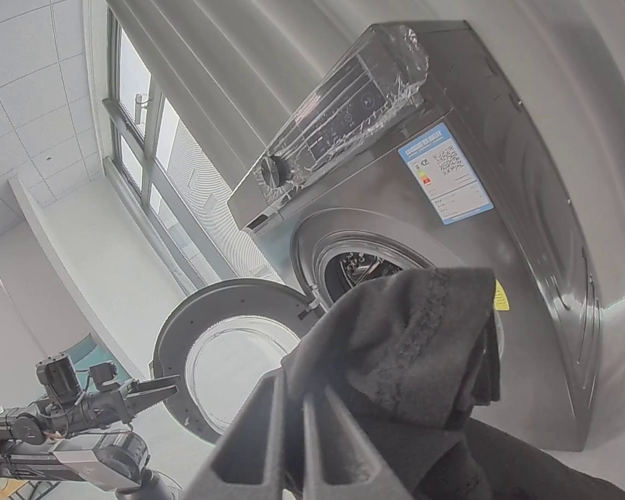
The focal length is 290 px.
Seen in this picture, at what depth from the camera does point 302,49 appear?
761 mm

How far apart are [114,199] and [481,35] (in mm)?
4396

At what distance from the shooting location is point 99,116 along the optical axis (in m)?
2.542

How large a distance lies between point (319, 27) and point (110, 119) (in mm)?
3278

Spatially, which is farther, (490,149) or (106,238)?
(106,238)

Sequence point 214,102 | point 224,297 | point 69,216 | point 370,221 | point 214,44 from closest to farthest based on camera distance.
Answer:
point 370,221, point 224,297, point 214,44, point 214,102, point 69,216

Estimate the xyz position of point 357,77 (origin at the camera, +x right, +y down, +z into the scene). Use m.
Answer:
(0.054, -0.195, 0.293)

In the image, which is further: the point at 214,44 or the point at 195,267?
the point at 195,267

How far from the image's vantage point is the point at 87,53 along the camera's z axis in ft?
5.584

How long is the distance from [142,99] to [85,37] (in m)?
0.769

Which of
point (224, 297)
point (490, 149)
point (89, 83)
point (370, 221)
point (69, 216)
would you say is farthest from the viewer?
point (69, 216)

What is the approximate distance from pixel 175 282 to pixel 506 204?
4.053m

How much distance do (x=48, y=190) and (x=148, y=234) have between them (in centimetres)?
151.0

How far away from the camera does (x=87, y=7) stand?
4.377 feet

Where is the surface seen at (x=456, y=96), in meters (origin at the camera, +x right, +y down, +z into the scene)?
(0.166, -0.170, 0.282)

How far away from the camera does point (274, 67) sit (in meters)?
0.858

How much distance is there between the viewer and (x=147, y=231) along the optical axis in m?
3.564

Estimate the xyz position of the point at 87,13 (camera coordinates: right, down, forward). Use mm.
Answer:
(-1718, -1788, 1376)

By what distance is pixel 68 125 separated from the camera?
7.489 ft

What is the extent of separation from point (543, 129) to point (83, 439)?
1.035 m

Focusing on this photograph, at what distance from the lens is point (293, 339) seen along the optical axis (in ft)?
2.217

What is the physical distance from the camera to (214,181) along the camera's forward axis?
2.207 m
